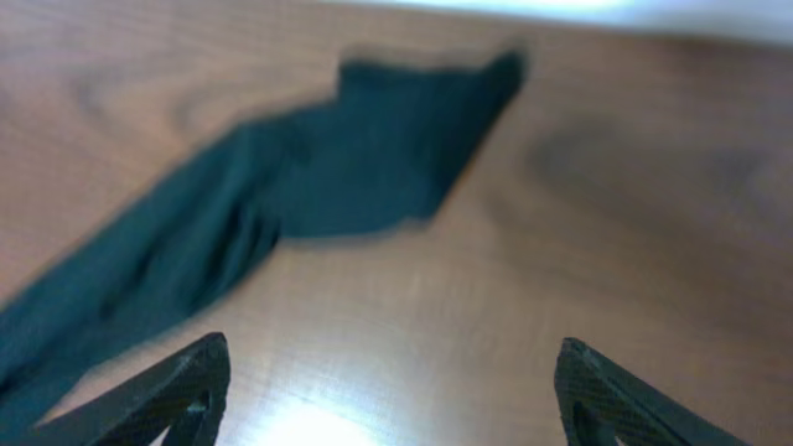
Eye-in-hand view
Would the dark garment located at [337, 167] remain out ahead of the end effector after it moves 0.12 m forward? Return a boolean.
true
How far to the left or right of where the gripper is pointing is the dark garment located at [337, 167]?
0.034 m to the left
